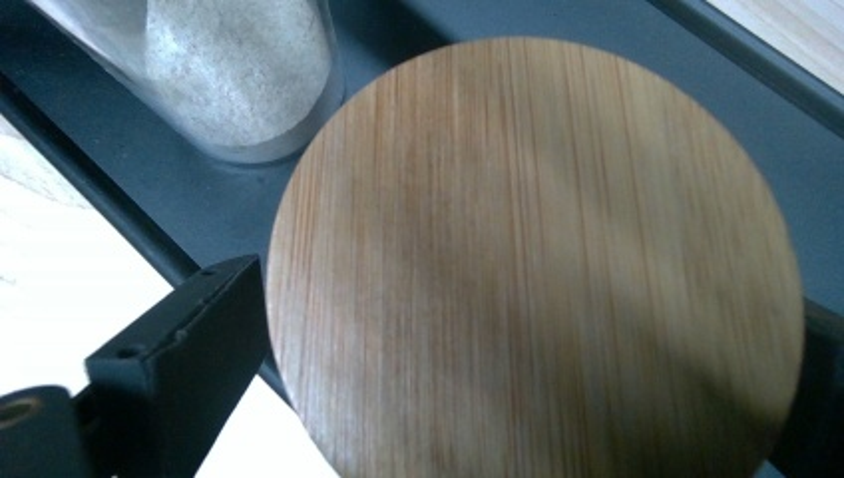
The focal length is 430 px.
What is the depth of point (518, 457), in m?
0.05
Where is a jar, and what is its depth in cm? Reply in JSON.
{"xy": [229, 64], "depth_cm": 9.5}
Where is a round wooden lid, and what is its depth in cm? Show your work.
Pixel: (534, 283)
Opposite edges: (269, 256), (793, 256)
Span in pixels = 793 - 269 = 524 px
True span ≈ 6.3 cm
Distance from the camera = focal length * true span / span in pixels = 430 * 6.3 / 524 = 5.2 cm
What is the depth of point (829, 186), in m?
0.15
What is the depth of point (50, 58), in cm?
15.5
